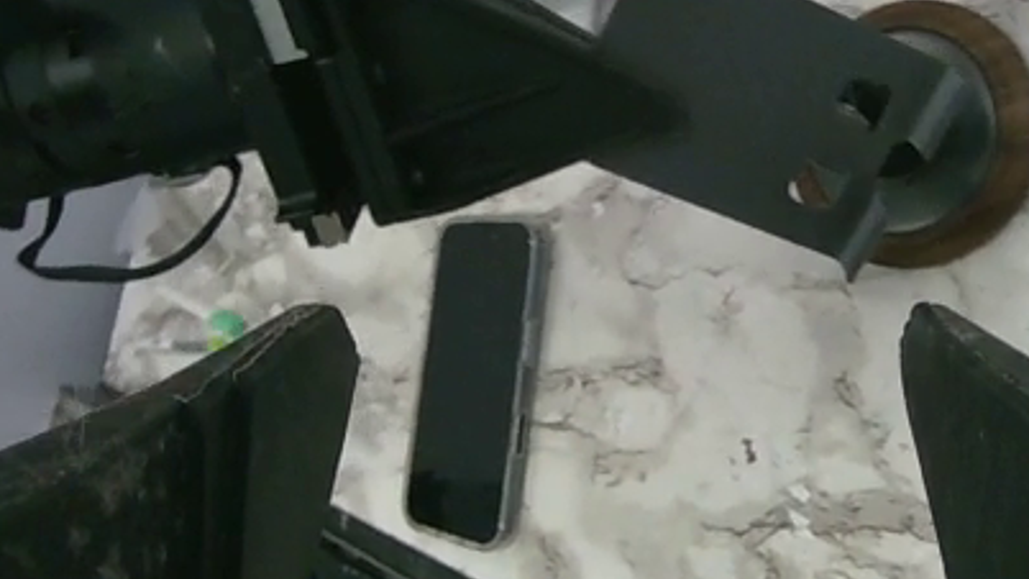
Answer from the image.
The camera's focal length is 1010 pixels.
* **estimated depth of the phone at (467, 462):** 0.461 meters
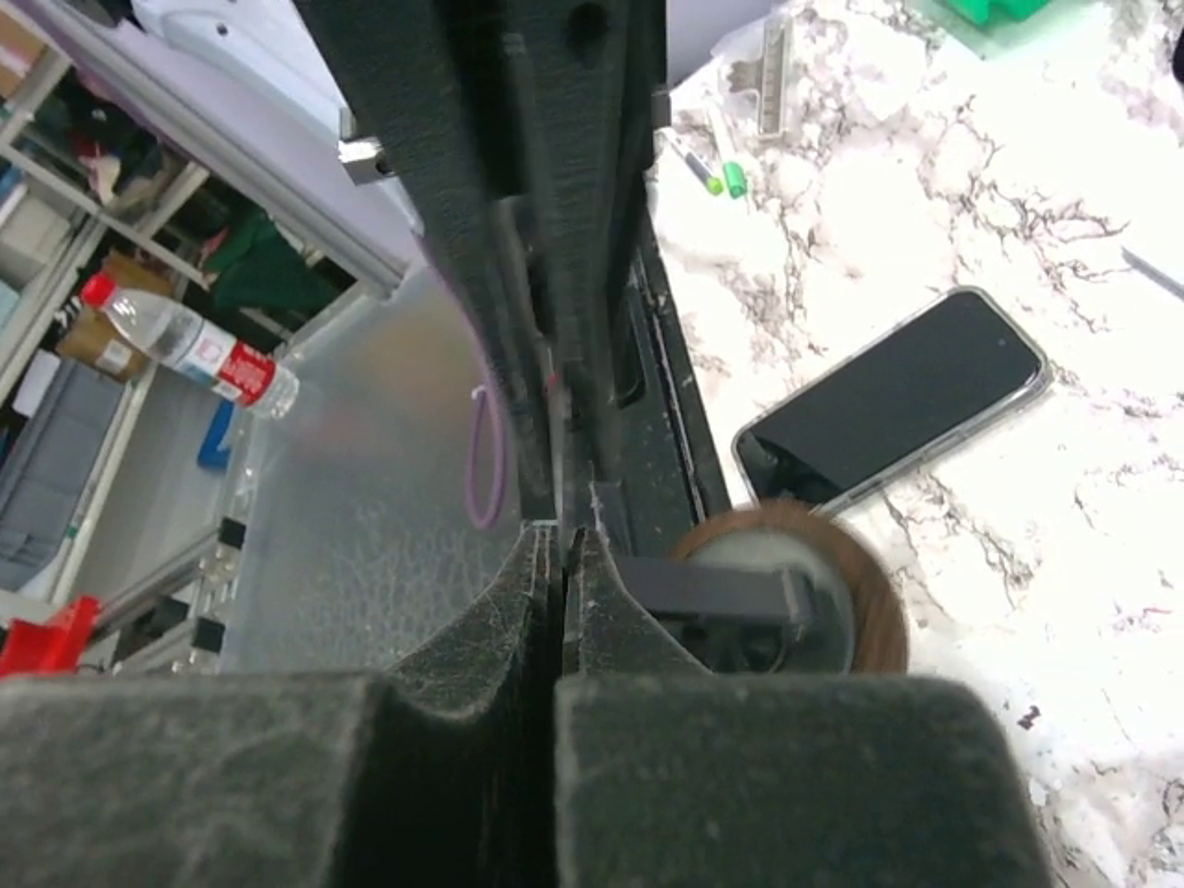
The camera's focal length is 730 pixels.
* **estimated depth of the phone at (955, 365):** 0.348 meters
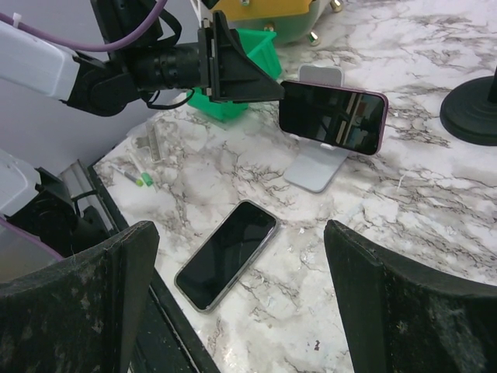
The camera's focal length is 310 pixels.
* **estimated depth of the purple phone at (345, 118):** 0.355 meters
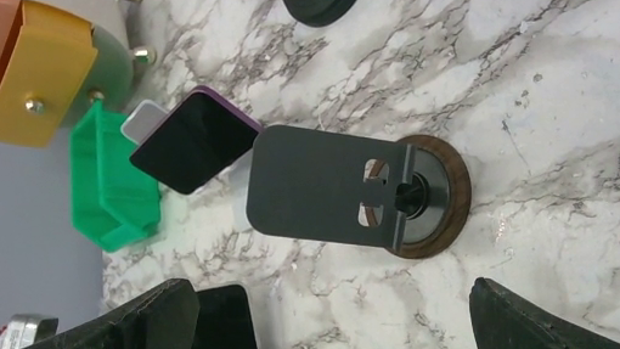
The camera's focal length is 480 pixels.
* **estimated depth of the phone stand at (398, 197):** 0.310 meters
